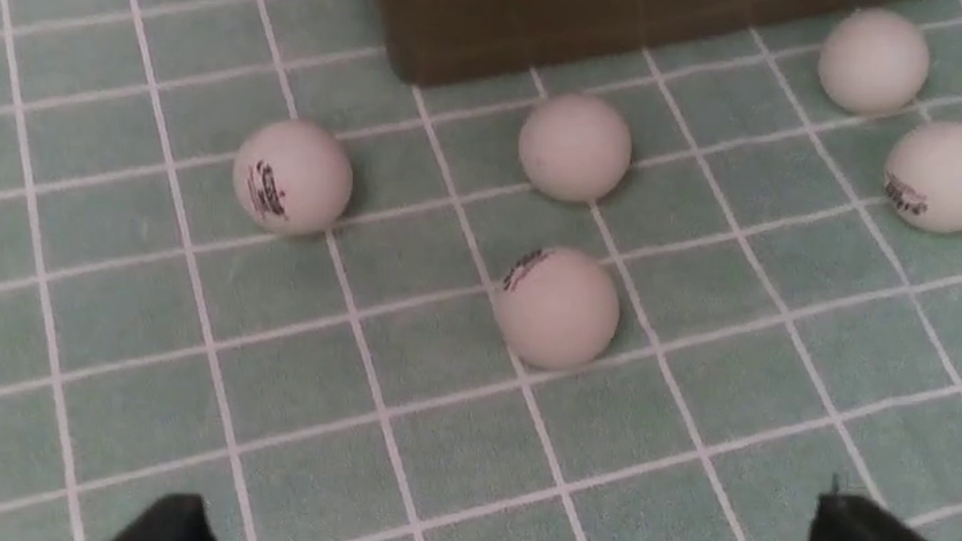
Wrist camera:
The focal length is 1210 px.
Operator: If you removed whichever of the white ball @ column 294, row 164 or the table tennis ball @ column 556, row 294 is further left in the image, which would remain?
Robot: The table tennis ball
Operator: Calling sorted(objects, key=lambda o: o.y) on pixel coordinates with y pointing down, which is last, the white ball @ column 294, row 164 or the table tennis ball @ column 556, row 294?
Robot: The table tennis ball
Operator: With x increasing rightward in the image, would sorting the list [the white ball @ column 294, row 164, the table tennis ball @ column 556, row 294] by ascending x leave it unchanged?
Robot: Yes
